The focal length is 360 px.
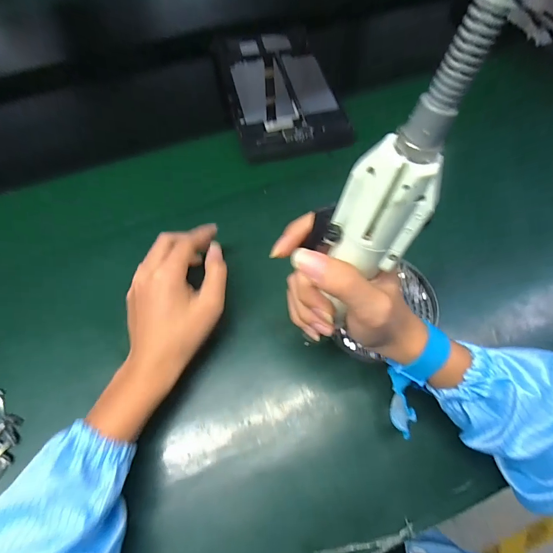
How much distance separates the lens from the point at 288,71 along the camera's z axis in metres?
0.529

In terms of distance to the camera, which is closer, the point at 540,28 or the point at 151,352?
the point at 151,352

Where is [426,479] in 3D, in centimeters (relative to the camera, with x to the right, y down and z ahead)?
(13.0, 17.6, 31.1)

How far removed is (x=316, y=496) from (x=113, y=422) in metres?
0.179

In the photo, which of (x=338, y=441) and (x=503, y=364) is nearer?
(x=503, y=364)

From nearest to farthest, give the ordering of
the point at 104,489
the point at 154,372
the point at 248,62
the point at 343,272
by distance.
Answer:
the point at 343,272 → the point at 104,489 → the point at 154,372 → the point at 248,62

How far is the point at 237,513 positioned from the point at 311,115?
463 mm

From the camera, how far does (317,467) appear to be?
316 millimetres

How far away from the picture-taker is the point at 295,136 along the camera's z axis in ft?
1.546

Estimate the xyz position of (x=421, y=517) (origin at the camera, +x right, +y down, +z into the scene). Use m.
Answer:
(0.121, 0.202, 0.299)

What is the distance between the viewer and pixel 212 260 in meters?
0.333

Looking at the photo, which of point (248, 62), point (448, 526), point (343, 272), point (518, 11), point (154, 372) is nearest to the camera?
point (343, 272)

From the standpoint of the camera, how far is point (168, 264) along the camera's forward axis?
0.306 metres

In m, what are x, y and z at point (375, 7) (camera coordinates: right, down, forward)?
(0.221, -0.600, 0.799)

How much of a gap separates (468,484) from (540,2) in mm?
768

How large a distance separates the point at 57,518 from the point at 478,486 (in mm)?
318

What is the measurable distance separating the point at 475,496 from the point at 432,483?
0.033 m

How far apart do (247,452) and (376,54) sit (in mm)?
906

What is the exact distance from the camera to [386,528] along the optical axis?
11.67 inches

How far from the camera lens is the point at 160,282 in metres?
0.299

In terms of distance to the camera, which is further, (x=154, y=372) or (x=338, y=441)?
(x=338, y=441)

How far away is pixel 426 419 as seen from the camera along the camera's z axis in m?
0.326

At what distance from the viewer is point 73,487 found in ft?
0.782
